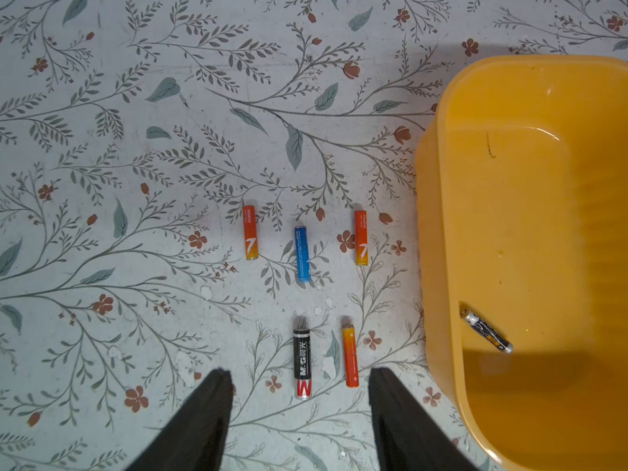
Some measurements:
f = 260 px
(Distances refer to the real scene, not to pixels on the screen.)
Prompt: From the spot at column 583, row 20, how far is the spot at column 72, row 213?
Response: About 19.5 inches

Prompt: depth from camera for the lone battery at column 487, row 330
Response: About 8.4 inches

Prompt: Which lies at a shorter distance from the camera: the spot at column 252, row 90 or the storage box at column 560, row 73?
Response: The storage box at column 560, row 73

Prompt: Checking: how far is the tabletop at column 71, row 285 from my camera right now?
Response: About 8.5 inches

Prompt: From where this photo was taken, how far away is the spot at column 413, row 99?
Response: About 9.6 inches

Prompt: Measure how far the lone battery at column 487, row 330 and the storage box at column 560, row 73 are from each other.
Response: About 7.1 inches

